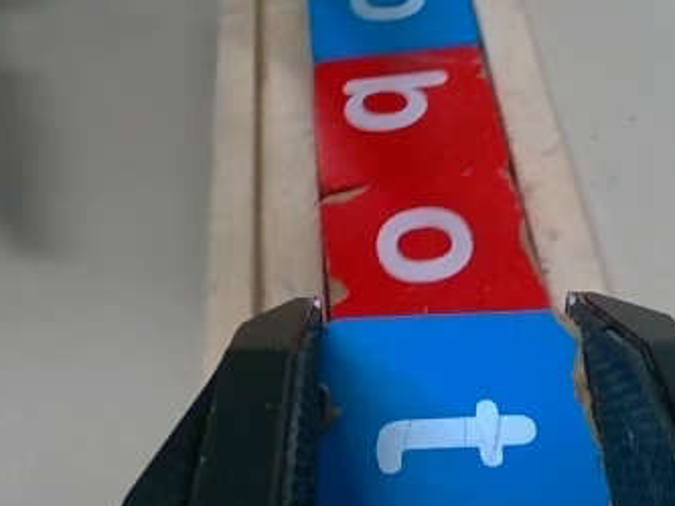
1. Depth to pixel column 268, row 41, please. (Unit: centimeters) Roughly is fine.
16 centimeters
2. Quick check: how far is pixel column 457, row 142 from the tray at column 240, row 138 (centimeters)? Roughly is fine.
4 centimeters
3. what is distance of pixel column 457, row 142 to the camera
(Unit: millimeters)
126 millimeters
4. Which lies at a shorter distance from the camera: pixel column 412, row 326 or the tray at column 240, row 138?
pixel column 412, row 326
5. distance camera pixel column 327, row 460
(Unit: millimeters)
90 millimeters
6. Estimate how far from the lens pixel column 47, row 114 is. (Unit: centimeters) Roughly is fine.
16 centimeters
